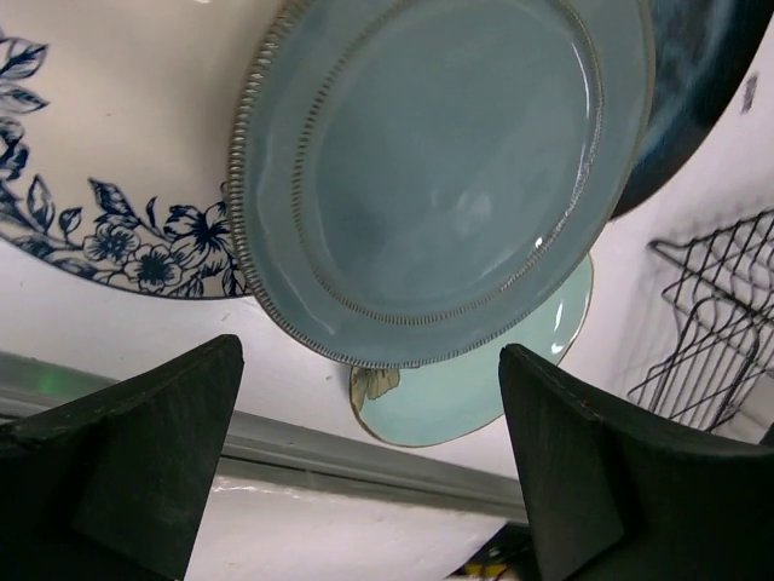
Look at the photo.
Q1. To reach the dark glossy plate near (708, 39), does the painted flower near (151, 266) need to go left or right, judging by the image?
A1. right

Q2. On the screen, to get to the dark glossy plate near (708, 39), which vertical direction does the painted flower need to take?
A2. up

